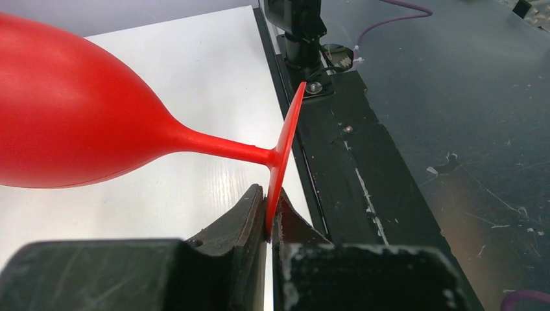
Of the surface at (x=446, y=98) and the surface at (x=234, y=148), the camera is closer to the surface at (x=234, y=148).
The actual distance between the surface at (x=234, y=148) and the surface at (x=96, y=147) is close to 5.9 cm.
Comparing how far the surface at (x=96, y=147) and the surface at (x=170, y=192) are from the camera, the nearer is the surface at (x=96, y=147).
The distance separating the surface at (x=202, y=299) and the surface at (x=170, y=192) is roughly 39.0 cm.
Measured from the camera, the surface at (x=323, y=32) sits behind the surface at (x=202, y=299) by 41.8 cm.
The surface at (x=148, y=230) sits 37.4 cm from the camera.
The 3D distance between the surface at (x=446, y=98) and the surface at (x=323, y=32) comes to 23.1 cm.
